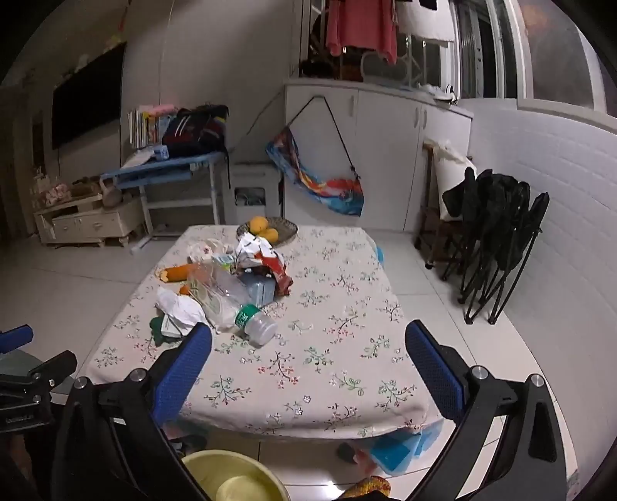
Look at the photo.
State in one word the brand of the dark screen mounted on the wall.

Unknown

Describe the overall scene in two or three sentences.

A table with a floral cloth stands in the middle of a tiled room, with a plastic bottle, bags and other items gathered on one side of it. Behind it are white cabinets with a colorful bag hanging in front, a blue desk holding a bag and books, and a dark screen on the wall. Black folded items lean near the white wall on the right, and black gripper parts with blue pads are visible in the foreground.

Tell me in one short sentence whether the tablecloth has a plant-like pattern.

Yes, the tablecloth has a pattern of small sprigs and leaves.

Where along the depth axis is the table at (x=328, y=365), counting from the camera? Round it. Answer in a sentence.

The table at (x=328, y=365) appears at a camera distance of 30 cm.

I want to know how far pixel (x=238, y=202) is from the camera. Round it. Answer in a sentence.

Relative to the camera, pixel (x=238, y=202) sits at a depth of 136 cm.

